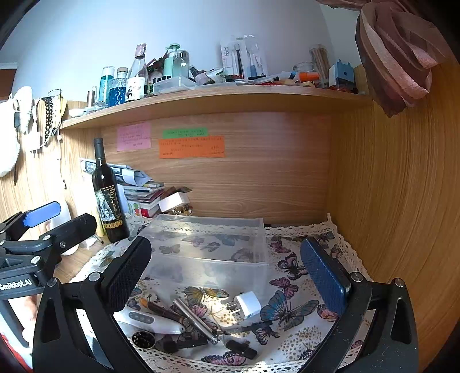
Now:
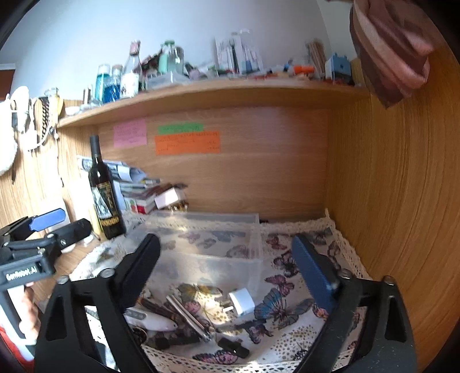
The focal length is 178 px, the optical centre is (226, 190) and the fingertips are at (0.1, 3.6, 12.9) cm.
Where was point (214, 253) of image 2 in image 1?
[218, 257]
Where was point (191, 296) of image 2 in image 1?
[197, 299]
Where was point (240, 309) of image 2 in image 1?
[247, 311]
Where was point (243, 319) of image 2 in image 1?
[249, 321]
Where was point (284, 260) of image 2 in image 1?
[288, 263]
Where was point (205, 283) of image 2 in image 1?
[211, 286]
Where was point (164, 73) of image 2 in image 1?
[170, 77]
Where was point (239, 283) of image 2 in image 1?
[244, 286]
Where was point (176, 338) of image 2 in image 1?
[184, 341]
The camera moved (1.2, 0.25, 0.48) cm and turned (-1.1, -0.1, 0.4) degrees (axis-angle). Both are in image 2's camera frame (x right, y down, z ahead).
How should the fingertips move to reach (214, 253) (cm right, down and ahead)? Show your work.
In image 1: (218, 257)
Lens distortion: small
With the camera's turn undone = (218, 257) rotated by (1.1, 0.1, -0.4) degrees = (219, 253)
Parallax in x = 219 − 214 = 5 px, too small to triangulate
Depth by eye ≈ 37.5 cm
Right of the camera ≈ -2.7 cm
Down from the camera ≈ 13.9 cm
Offset = (right, down, depth) − fingertips = (-2.7, 13.9, 37.5) − (0.1, 3.6, 12.9) = (-2.8, 10.3, 24.6) cm
Would closing now pinch that exact spot? no
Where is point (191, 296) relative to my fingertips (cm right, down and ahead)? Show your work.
In image 1: (197, 299)
Lens distortion: too large to triangulate
Depth by eye ≈ 25.8 cm
Right of the camera ≈ -5.9 cm
Down from the camera ≈ 17.9 cm
Offset = (right, down, depth) − fingertips = (-5.9, 17.9, 25.8) − (0.1, 3.6, 12.9) = (-6.0, 14.3, 12.9) cm
Would closing now pinch that exact spot? no
